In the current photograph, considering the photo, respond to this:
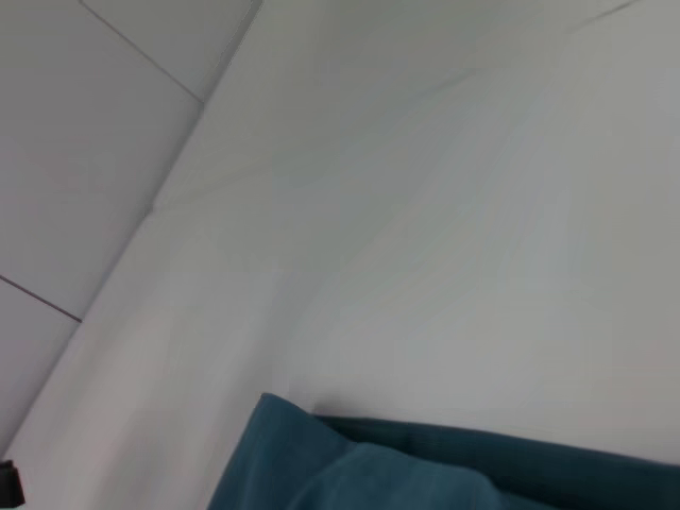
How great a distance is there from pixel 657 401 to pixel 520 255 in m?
0.11

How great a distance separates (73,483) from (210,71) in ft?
2.20

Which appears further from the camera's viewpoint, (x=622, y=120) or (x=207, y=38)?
(x=207, y=38)

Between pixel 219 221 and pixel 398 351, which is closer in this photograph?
pixel 398 351

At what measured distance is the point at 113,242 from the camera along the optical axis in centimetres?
92.5

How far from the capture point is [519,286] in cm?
32.7

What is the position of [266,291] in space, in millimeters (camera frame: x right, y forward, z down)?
(-65, 529, 28)

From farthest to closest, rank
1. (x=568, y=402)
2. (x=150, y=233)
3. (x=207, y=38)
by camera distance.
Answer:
1. (x=207, y=38)
2. (x=150, y=233)
3. (x=568, y=402)

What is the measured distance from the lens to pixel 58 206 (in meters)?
0.88

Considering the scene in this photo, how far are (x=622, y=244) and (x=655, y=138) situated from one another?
0.06 metres

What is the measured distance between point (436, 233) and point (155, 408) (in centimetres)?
30.8

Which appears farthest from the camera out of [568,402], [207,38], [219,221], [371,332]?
[207,38]

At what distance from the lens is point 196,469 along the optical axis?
457 mm

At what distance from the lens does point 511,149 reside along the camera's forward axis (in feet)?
1.29

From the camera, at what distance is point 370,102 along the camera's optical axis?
22.94 inches

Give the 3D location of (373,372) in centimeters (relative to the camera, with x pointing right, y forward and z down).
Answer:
(1.6, 37.3, 6.7)

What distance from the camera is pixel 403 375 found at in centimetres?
35.3

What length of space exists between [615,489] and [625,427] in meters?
0.03

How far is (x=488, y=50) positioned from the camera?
1.571ft

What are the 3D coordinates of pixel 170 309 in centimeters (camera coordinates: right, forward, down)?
(-18.1, 66.6, 5.4)

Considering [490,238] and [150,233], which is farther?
[150,233]

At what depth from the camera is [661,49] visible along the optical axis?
347mm

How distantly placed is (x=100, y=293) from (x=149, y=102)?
0.29 meters
